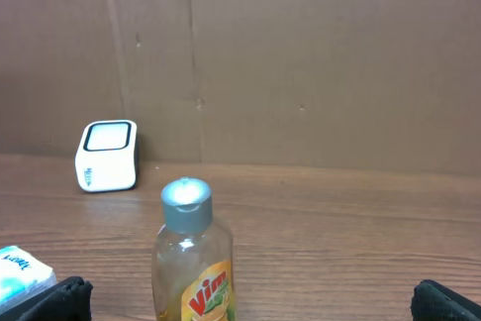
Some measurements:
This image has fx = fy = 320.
How far is the fingertip position from the silver cap at pixel (186, 193)?
a. 11.2 centimeters
b. 6.1 centimeters
c. 3.3 centimeters
-> a
How far is the fingertip position from the teal packet at pixel (8, 277)?
a. 91.5 centimeters
b. 42.0 centimeters
c. 19.3 centimeters
d. 199.3 centimeters
-> c
How far is the fingertip position from the bottle at pixel (193, 272)?
a. 6.9 centimeters
b. 12.1 centimeters
-> b
